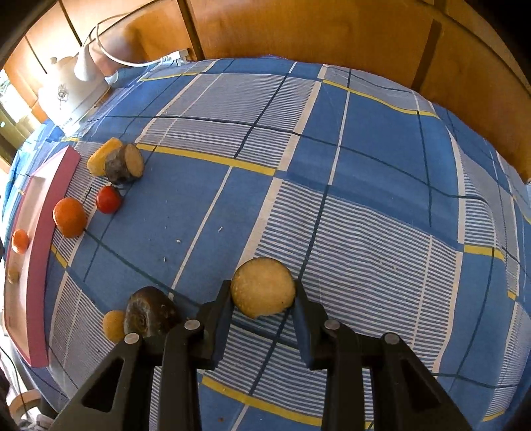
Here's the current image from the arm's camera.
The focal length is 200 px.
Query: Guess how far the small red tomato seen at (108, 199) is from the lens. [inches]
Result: 5.6
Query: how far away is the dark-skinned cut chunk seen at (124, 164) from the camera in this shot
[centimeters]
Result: 14.2
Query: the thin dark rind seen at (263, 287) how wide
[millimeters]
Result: 35
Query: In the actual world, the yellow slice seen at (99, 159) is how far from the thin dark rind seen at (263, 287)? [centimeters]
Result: 21.1
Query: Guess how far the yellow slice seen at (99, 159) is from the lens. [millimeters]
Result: 158
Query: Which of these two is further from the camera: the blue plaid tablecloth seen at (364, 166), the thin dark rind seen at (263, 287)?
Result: blue plaid tablecloth
